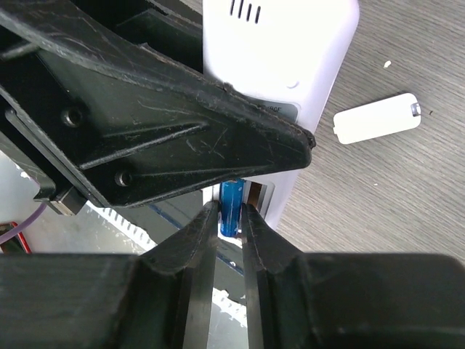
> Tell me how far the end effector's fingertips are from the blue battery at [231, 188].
Roughly 2.3 cm.
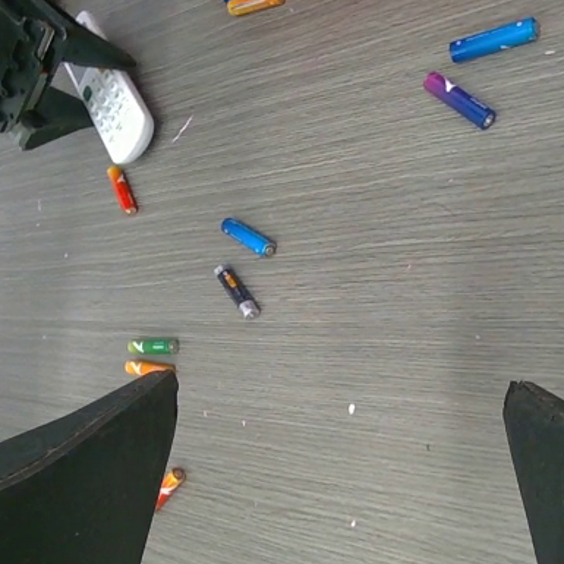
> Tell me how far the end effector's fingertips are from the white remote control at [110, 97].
Roughly 36.5 cm.
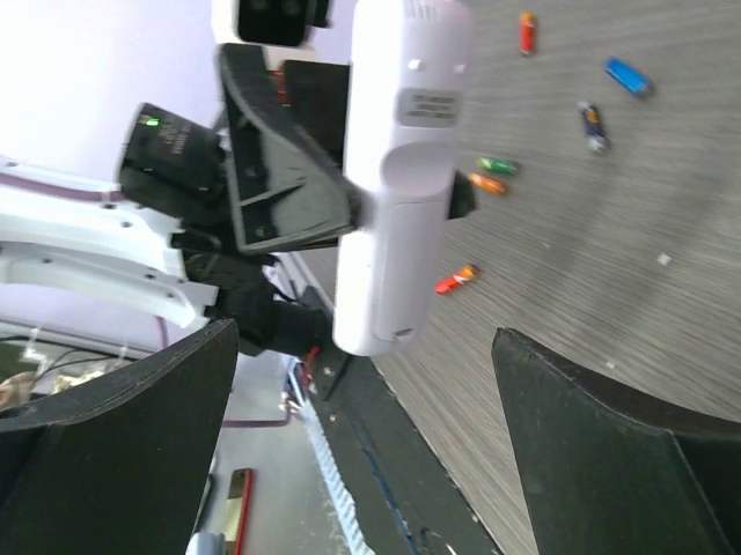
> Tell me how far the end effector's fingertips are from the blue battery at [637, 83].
Roughly 24.3 cm.
